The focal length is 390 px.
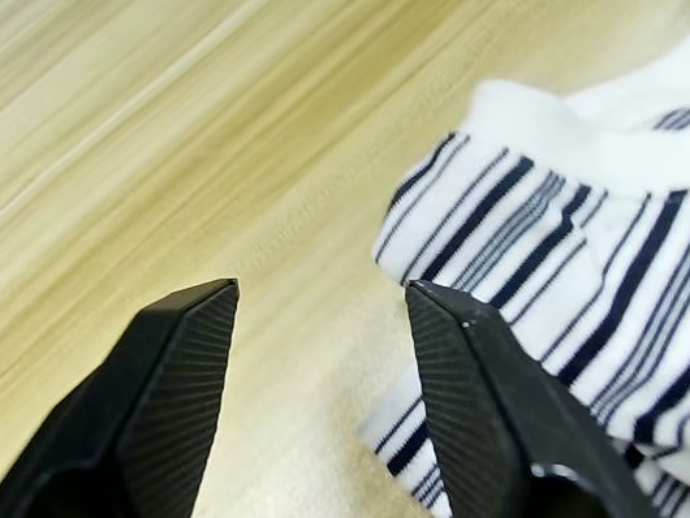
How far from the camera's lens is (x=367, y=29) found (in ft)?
0.688

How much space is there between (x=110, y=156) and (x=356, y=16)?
159mm

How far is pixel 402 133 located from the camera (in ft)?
0.541

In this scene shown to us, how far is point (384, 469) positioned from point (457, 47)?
0.175 metres

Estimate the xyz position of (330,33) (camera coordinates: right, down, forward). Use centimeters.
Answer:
(-0.8, -12.3, 21.8)

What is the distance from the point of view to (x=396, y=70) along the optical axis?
18.7cm

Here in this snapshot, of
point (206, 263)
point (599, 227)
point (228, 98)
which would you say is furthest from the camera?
point (228, 98)

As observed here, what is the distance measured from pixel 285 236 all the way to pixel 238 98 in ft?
0.341

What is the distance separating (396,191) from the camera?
148mm

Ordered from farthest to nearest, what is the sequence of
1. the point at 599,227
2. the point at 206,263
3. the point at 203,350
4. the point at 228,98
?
1. the point at 228,98
2. the point at 206,263
3. the point at 599,227
4. the point at 203,350

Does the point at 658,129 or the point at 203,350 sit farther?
the point at 658,129

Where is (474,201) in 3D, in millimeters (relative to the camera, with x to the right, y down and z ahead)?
(43, -19, 133)

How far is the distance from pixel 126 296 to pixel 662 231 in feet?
0.632

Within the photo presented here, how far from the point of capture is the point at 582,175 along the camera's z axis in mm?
127

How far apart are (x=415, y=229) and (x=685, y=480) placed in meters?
0.091

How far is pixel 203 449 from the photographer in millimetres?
78

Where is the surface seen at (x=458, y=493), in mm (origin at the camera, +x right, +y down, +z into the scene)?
(20, 41, 68)

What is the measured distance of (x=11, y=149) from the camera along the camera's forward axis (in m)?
0.273

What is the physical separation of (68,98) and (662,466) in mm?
371

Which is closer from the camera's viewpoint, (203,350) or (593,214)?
(203,350)

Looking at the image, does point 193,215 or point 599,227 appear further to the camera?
point 193,215

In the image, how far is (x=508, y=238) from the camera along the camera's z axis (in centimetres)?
12.3

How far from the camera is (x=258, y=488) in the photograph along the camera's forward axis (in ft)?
0.374
